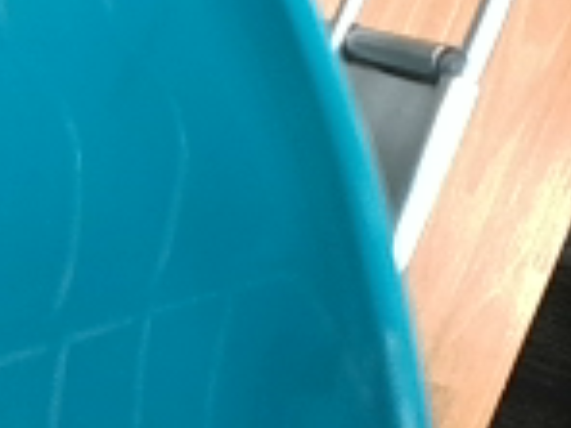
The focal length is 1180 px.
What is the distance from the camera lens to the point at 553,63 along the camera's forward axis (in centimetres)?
36.5

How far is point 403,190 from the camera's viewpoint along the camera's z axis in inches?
7.56

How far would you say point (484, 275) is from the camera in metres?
0.373

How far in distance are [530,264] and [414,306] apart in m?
0.047

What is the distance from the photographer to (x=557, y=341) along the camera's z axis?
4.773ft

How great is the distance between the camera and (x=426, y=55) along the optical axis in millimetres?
197

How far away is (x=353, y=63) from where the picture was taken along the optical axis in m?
0.224

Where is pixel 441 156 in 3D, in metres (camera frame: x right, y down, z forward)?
(0.026, -0.009, 0.193)

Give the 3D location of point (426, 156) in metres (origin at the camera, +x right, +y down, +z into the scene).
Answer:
(0.023, -0.009, 0.191)

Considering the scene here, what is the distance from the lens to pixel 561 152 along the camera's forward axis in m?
0.377

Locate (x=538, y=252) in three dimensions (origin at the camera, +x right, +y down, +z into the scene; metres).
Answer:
(0.082, 0.013, 0.383)

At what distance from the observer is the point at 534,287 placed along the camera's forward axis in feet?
1.268

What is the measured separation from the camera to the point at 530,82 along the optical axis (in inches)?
14.26
